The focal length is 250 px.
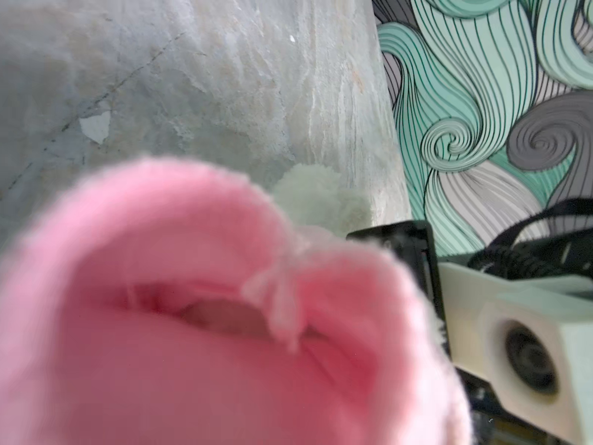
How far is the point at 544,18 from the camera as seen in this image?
1.548 feet

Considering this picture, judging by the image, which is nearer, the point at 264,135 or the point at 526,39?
the point at 264,135

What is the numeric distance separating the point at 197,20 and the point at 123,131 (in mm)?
115

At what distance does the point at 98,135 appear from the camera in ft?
0.470

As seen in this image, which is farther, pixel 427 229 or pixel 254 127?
pixel 254 127

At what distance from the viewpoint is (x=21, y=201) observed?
0.116 m

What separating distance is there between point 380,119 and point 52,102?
0.498 meters

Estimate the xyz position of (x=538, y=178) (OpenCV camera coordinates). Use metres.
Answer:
(0.491, -0.083, 0.557)

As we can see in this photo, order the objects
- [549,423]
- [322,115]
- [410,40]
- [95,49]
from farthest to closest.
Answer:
[410,40] > [322,115] > [95,49] > [549,423]

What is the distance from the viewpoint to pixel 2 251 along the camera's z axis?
0.109 m

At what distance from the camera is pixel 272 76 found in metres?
0.272

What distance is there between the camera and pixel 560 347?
7.0 cm

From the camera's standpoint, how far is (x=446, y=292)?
0.141 meters

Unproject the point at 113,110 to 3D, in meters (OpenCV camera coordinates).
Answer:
(-0.117, -0.067, 0.151)

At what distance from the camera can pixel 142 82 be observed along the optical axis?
0.544 feet

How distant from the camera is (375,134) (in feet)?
1.585

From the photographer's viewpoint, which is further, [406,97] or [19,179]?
[406,97]

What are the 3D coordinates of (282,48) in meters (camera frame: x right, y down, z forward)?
(-0.017, -0.184, 0.288)

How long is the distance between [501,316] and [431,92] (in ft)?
2.048

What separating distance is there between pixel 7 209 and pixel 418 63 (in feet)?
2.281

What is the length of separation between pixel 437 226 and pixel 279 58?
59.1 centimetres

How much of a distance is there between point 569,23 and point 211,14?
59.3cm

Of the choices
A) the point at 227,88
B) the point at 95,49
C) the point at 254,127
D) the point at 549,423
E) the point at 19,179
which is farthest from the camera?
the point at 254,127
